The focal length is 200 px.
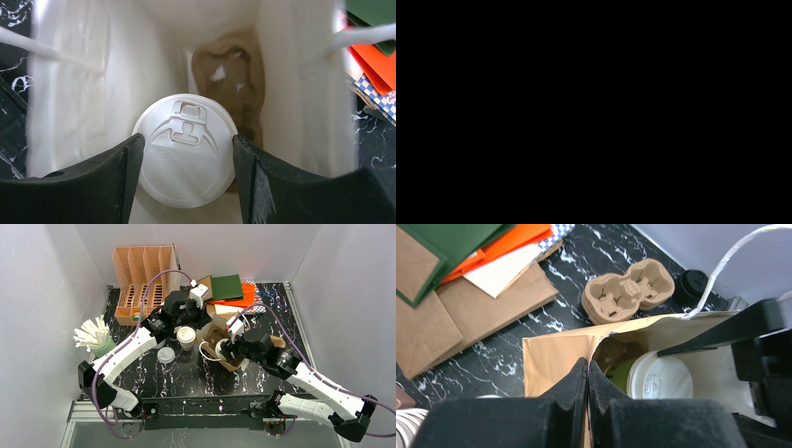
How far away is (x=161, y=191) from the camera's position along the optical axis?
0.15 m

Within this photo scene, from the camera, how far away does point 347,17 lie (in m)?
0.36

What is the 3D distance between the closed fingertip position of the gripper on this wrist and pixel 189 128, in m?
0.007

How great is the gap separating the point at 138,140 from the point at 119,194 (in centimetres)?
3.9

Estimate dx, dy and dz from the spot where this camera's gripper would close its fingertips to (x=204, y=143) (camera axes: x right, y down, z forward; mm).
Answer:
(13, 4, 1)

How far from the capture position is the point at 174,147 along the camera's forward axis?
0.498 feet

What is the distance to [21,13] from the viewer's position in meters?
0.38

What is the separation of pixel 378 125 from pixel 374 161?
7.4cm

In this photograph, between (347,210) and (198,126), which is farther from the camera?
(198,126)

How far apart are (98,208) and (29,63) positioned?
1.344 ft

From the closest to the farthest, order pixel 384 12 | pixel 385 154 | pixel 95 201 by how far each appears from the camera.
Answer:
pixel 95 201, pixel 384 12, pixel 385 154

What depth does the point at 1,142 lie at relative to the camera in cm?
33.5

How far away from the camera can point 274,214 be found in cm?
7.0

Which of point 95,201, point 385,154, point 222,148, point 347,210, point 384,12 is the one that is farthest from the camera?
point 385,154

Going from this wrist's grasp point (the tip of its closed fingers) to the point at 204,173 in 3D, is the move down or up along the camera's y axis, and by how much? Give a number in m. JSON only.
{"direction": "down", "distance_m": 0.027}

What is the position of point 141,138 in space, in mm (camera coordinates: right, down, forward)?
(-38, 16, 138)

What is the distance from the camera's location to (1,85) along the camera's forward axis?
352 millimetres

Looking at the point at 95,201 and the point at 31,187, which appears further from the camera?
the point at 95,201

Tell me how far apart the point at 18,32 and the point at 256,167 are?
486 millimetres

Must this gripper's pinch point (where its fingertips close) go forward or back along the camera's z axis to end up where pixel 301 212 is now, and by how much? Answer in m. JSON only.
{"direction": "back", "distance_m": 0.093}

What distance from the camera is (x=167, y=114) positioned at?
149mm

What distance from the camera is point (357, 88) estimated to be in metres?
0.37

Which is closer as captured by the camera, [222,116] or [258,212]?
[258,212]

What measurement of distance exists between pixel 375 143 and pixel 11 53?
28.15 inches

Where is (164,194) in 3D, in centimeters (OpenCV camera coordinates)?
(-2.5, 5.9, 15.0)

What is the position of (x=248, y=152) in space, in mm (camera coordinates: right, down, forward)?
(26, 20, 105)
